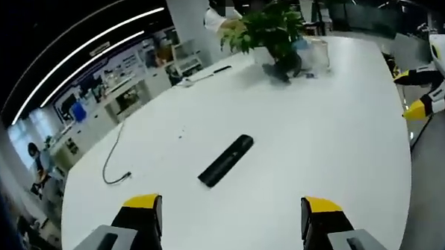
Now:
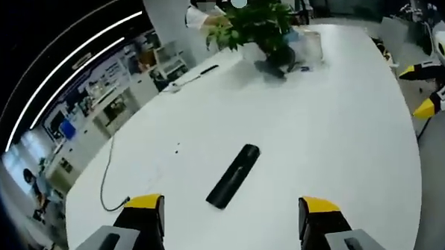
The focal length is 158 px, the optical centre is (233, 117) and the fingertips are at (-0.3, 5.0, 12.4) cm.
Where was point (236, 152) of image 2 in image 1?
[232, 140]
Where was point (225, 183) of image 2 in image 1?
[218, 165]
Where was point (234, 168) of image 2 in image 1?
[228, 153]
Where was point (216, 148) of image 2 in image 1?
[215, 136]
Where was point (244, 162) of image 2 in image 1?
[238, 149]
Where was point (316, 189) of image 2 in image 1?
[309, 185]
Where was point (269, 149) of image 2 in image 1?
[265, 144]
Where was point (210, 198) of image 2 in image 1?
[202, 177]
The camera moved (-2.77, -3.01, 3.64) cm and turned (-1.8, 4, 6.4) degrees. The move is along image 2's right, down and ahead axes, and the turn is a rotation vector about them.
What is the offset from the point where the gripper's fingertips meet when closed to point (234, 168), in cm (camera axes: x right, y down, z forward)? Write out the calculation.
Same point in image 1: (228, 153)
Lens distortion: small
With the camera's turn undone = (228, 153) rotated by (1.8, -4, -6.4) degrees = (221, 149)
Disparity in y = 149 − 168 = -19 px
Pixels from centre = 149 − 117 = 32 px
Depth = (focal length × move down − pixels from centre × move ahead) ÷ disparity = (158 × (-3.01) − 32 × 3.64) ÷ (-19) = (-475.58 − 116.48) ÷ (-19) = -592.06 ÷ (-19) = 31.2 cm
Right of the camera ≈ 0.3 cm
Down from the camera ≈ 10.4 cm
From the fingertips = (right, down, depth) − fingertips = (0.3, 10.4, 31.2) − (-0.3, 5.0, 12.4) = (0.6, 5.4, 18.8) cm
Is that point where the fingertips would close? no
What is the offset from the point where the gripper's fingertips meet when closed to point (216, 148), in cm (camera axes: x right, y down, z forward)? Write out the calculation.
Same point in image 1: (215, 136)
Lens distortion: small
With the camera's turn undone = (215, 136) rotated by (1.8, -4, -6.4) degrees = (206, 134)
Disparity in y = 134 − 148 = -14 px
Pixels from centre = 134 − 117 = 17 px
Depth = (focal length × move down − pixels from centre × move ahead) ÷ disparity = (158 × (-3.01) − 17 × 3.64) ÷ (-14) = (-475.58 − 61.88) ÷ (-14) = -537.46 ÷ (-14) = 38.4 cm
Right of the camera ≈ -4.3 cm
Down from the camera ≈ 7.5 cm
From the fingertips = (right, down, depth) − fingertips = (-4.3, 7.5, 38.4) − (-0.3, 5.0, 12.4) = (-4.0, 2.5, 26.0) cm
Is that point where the fingertips would close? no
